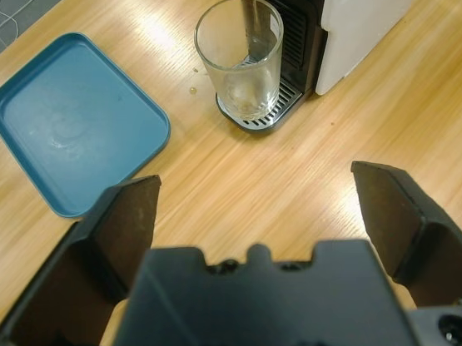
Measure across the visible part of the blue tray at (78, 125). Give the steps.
Physical span ≈ 17.1 cm
Opposite edges: (22, 167), (128, 78)
Span in the image = √((128 - 22)² + (167 - 78)²) = 138 px
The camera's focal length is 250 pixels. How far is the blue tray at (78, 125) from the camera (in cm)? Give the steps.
Distance from the camera = focal length · physical span / span in the image = 250 · 17.1 / 138 = 31.0 cm
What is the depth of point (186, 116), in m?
0.308
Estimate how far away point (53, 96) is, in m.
0.327
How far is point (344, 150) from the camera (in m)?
0.283
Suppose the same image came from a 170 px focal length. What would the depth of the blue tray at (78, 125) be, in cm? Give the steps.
Distance from the camera = focal length · physical span / span in the image = 170 · 17.1 / 138 = 21.1 cm
